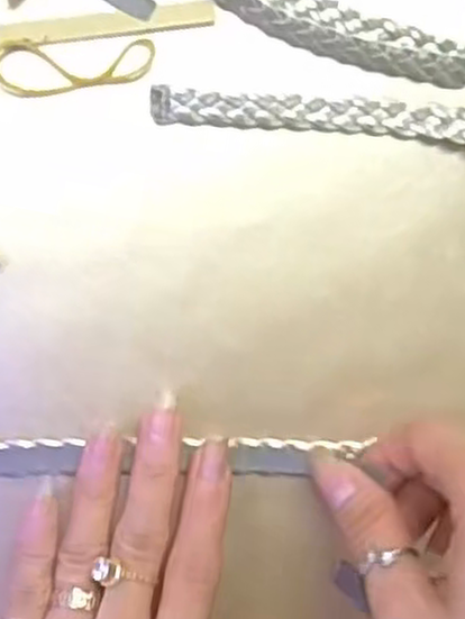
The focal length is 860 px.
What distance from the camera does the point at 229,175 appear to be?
29.8cm

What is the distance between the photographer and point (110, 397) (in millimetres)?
297

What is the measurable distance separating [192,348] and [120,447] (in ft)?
0.136

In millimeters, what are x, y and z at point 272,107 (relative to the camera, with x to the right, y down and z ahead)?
(14, -71, 295)

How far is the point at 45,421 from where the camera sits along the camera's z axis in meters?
0.297

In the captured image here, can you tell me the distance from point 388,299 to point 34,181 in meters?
0.133

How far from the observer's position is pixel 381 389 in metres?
0.314

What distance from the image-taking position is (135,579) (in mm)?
278

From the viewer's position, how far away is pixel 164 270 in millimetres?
299

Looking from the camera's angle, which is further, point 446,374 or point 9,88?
point 446,374

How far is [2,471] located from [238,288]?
0.102 metres

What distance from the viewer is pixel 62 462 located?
296mm

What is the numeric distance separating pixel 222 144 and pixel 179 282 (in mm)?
51

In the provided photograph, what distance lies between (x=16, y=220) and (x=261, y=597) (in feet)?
0.523

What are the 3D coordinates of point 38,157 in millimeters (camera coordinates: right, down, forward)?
(-67, -53, 292)

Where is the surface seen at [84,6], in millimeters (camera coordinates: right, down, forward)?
(-51, -104, 288)

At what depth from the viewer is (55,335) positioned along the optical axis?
0.973ft

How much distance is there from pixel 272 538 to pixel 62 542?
76 millimetres

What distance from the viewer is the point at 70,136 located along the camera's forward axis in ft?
0.961
